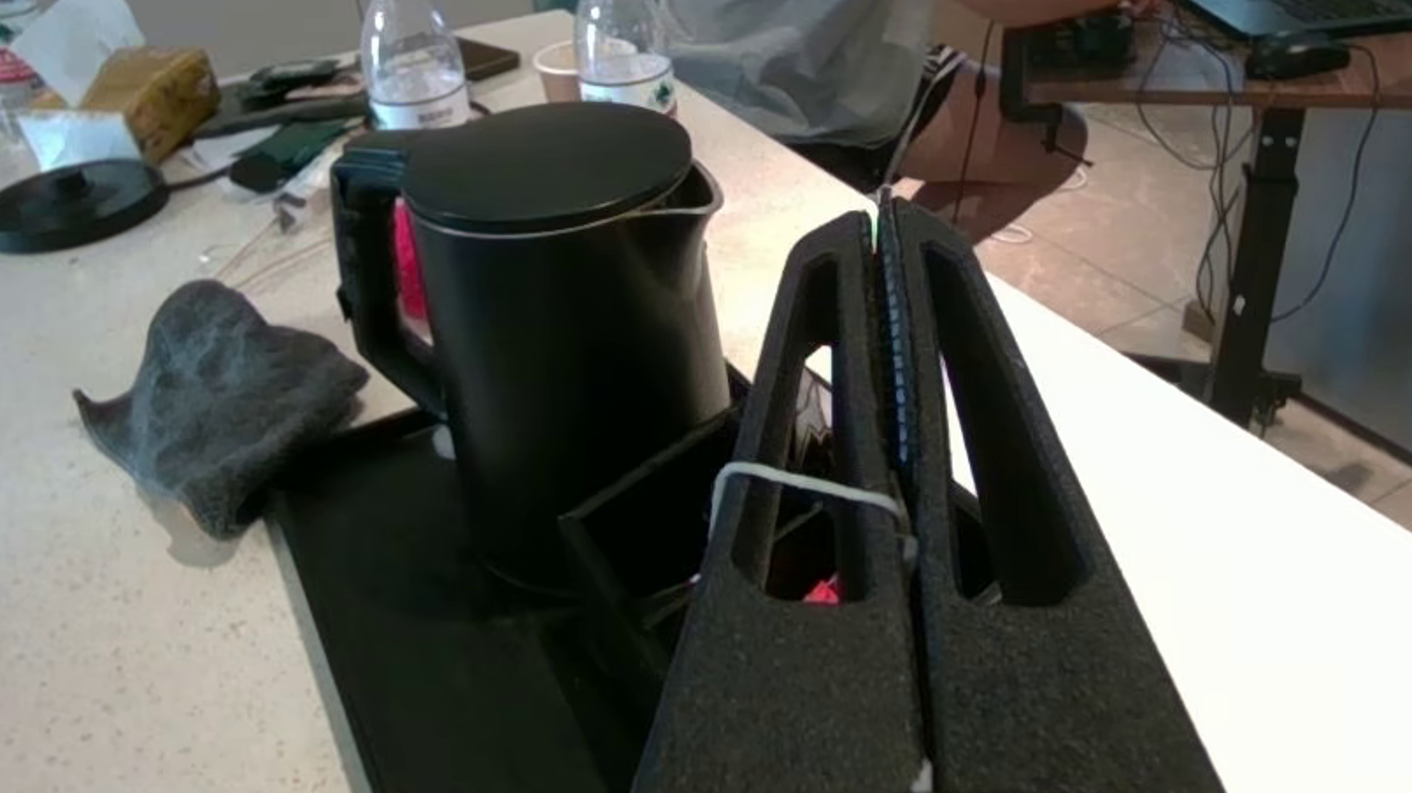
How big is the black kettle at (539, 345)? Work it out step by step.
Actual span ≈ 20.9 cm
Edges: (520, 110), (559, 588)
Span in pixels = √((559 - 520)² + (588 - 110)²) = 480 px
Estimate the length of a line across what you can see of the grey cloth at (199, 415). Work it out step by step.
Actual span ≈ 11.1 cm
Edges: (140, 482), (279, 328)
Span in pixels = √((279 - 140)² + (482 - 328)²) = 207 px
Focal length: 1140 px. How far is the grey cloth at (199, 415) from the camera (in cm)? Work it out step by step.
Distance from the camera = focal length · actual span / span in pixels = 1140 · 11.1 / 207 = 61.1 cm
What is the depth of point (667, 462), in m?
0.470
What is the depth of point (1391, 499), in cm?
163.5
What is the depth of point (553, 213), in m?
0.420
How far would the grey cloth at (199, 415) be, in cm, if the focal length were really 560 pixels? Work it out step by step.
Distance from the camera = focal length · actual span / span in pixels = 560 · 11.1 / 207 = 30.0 cm
